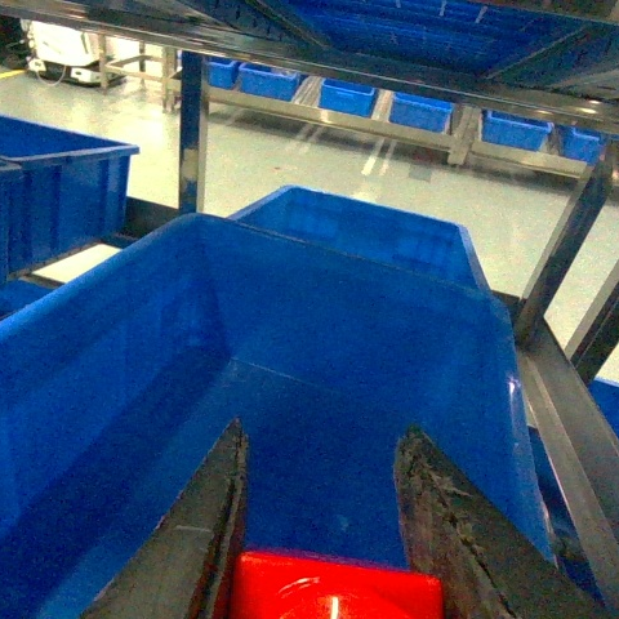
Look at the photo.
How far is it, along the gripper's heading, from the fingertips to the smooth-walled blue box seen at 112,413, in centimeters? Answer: 29.3
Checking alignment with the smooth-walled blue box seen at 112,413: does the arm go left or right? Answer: left
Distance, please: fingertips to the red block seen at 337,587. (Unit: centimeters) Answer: 3.6
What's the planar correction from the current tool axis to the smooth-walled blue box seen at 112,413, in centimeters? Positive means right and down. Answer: -16.2, 24.4
